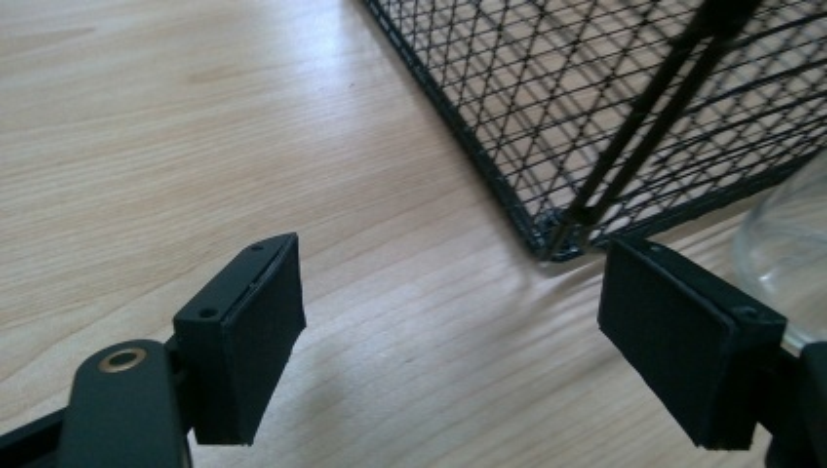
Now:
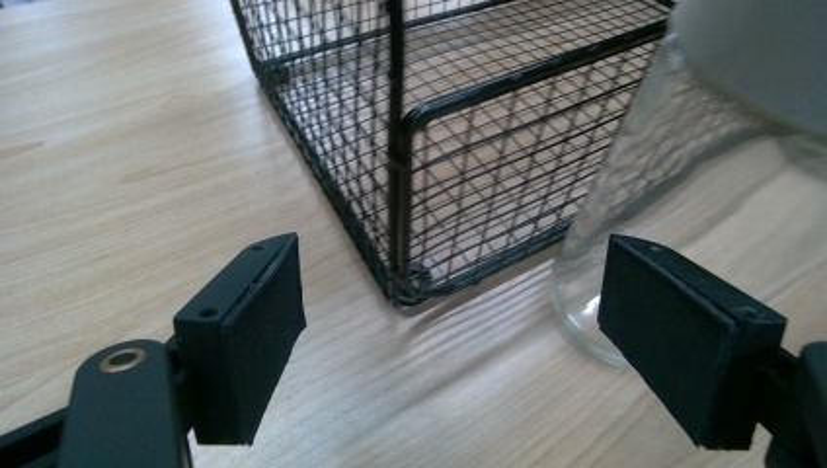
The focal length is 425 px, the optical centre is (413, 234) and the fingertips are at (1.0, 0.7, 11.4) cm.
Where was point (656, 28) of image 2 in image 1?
out of view
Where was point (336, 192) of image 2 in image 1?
[454, 114]
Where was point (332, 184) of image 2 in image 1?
[448, 104]
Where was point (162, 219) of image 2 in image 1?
[240, 129]
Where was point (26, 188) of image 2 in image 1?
[76, 79]
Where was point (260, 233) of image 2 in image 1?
[357, 157]
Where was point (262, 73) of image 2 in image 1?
out of view
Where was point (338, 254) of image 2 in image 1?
[459, 190]
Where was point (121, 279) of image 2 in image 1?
[193, 197]
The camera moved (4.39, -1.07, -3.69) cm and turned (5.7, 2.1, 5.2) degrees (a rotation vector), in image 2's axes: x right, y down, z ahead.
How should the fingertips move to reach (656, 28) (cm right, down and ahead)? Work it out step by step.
Same point in image 1: out of view, so can't triangulate
Depth by eye: about 12.5 cm
Right of the camera = (x - centre x) * depth / focal length = (656 - 413) * 12.5 / 425 = 7.1 cm
Down from the camera = (y - centre y) * depth / focal length = (28 - 234) * 12.5 / 425 = -6.1 cm
From the fingertips = (right, down, depth) - fingertips = (7.1, -6.1, 12.5) - (1.0, 0.7, 11.4) = (6.1, -6.8, 1.1) cm
Between the fingers? no
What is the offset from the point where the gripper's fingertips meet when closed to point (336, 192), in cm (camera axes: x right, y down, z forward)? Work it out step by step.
Same point in image 1: (454, 114)
Lens distortion: small
With the camera's turn undone = (454, 114) rotated by (-5.7, -2.1, -5.2) degrees = (429, 156)
Disparity in x = 429 - 336 = 93 px
Pixels from centre = 429 - 413 = 16 px
Depth = (focal length * move right - pixels from centre * move ahead) / disparity = (425 * 4.39 - 16 * (-3.69)) / 93 = (1865.75 - (-59.04)) / 93 = 1924.79 / 93 = 20.7 cm
Right of the camera = (x - centre x) * depth / focal length = (336 - 413) * 20.7 / 425 = -3.8 cm
Down from the camera = (y - centre y) * depth / focal length = (192 - 234) * 20.7 / 425 = -2.0 cm
From the fingertips = (right, down, depth) - fingertips = (-3.8, -2.0, 20.7) - (1.0, 0.7, 11.4) = (-4.8, -2.7, 9.3) cm
Between the fingers? no
